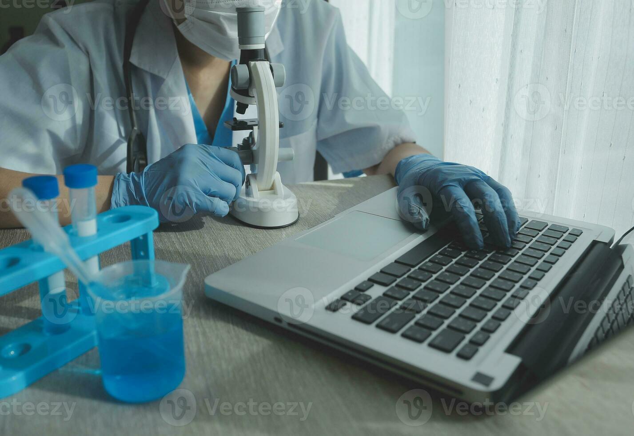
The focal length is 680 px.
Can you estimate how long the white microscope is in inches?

approximately 9.3 inches

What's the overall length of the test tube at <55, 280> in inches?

approximately 4.6 inches

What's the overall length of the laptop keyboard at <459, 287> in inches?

approximately 8.5 inches

